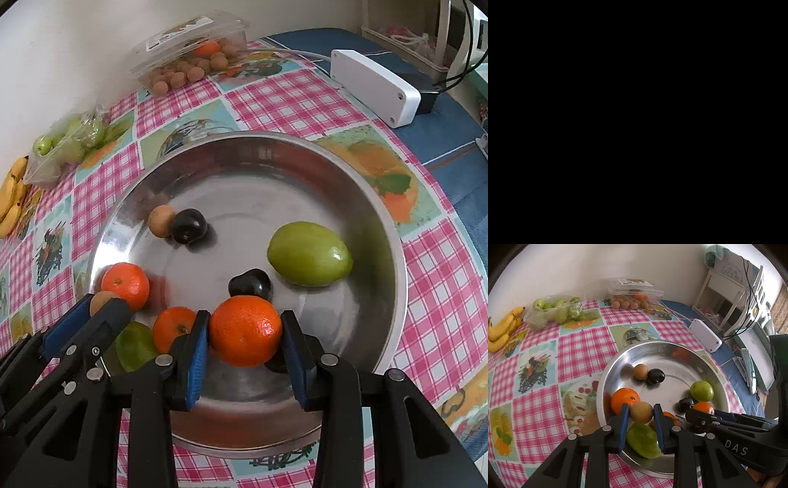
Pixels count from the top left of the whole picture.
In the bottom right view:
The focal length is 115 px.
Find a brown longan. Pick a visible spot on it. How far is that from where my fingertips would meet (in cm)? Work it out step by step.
Where the fingertips would meet: at (639, 405), depth ≈ 13.1 cm
Brown longan: at (641, 412), depth ≈ 11.1 cm
Ahead = object depth − fingertip depth = 11.1 − 13.1 = -2.0 cm
Right of the fingertips ≈ 0.1 cm
Down from the fingertips ≈ 0.1 cm
Total distance = √(ahead² + right² + down²) = √((-2.0)² + 0.1² + 0.1²) = 2.0 cm
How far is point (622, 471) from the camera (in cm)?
11.6
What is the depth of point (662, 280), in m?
0.364
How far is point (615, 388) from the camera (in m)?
0.169
